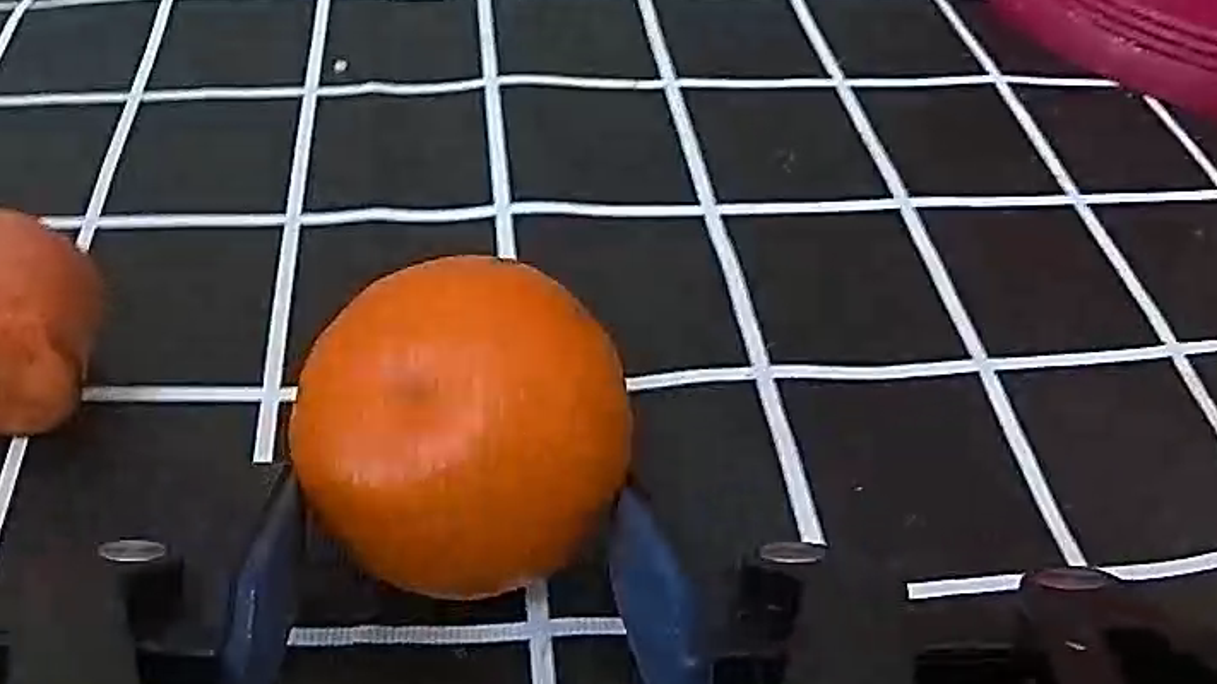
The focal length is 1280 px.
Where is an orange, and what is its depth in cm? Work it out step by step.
Location: (466, 418)
Endpoints: (345, 307), (581, 543)
Size in the image = sqrt((581 - 345)**2 + (543 - 307)**2) = 334 px
Real size ~ 3.7 cm
Distance from the camera = focal length * real size / size in the image = 1280 * 3.7 / 334 = 14.2 cm
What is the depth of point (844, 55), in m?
0.29
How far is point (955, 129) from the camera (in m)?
0.26
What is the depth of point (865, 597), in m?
0.09
